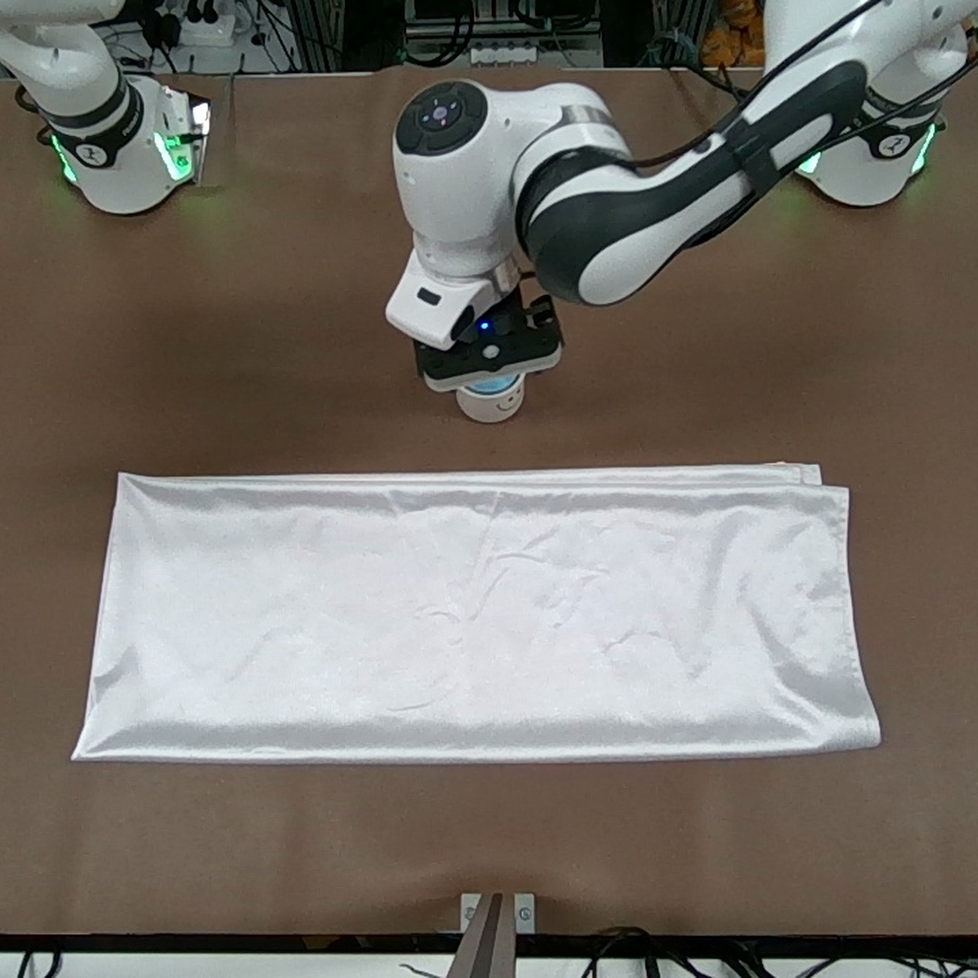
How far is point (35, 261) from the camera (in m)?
1.249
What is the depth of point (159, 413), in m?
1.171
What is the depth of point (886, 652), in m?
1.041
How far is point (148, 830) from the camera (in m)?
0.993
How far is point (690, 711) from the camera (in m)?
1.017
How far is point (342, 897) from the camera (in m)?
0.964
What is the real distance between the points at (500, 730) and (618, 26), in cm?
204.1
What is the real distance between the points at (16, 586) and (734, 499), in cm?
88.2
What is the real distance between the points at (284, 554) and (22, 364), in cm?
45.6
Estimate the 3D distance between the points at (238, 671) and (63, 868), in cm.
27.4
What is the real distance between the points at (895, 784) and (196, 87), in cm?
133.3
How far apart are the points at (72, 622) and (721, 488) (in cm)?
80.2
